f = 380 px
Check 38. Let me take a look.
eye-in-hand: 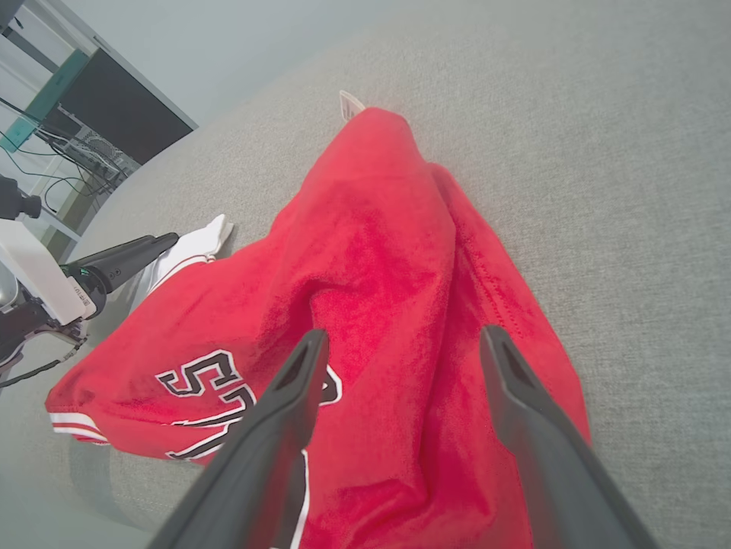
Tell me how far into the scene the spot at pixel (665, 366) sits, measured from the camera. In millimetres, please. 116 millimeters
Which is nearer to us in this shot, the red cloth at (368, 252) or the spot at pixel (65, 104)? the red cloth at (368, 252)
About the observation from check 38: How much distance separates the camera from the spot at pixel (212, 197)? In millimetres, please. 364 millimeters
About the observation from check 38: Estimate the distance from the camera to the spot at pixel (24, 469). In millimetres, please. 359 millimeters
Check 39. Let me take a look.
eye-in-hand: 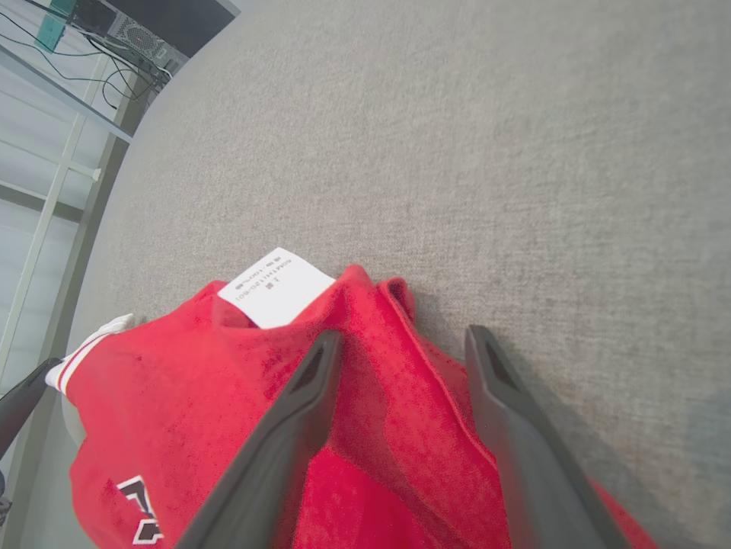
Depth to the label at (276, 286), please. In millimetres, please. 157 millimeters
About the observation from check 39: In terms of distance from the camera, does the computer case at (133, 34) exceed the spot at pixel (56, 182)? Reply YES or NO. NO
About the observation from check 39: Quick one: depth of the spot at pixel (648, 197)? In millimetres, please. 82 millimeters
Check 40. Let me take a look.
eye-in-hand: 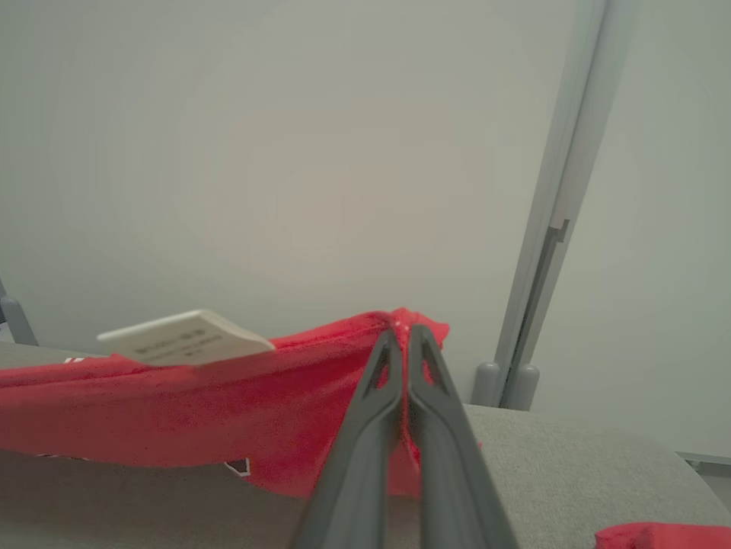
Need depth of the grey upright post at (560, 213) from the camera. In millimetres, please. 440 millimeters
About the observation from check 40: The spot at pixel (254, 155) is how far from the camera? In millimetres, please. 481 millimeters
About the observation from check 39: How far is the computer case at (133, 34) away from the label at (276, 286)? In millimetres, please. 1529 millimeters
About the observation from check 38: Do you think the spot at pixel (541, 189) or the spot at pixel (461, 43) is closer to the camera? the spot at pixel (541, 189)
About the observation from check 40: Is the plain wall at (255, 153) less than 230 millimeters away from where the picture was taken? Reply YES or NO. NO
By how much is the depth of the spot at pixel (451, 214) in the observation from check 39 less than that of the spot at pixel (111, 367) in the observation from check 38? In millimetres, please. 137 millimeters
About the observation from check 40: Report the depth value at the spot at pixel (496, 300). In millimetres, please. 500 millimeters
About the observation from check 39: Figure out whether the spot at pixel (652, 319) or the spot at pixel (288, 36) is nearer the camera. the spot at pixel (652, 319)
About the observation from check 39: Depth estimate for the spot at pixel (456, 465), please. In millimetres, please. 91 millimeters
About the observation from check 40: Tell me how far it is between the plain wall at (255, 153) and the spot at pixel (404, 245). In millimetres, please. 212 millimeters
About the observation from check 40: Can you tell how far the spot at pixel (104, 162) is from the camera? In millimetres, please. 541 millimeters
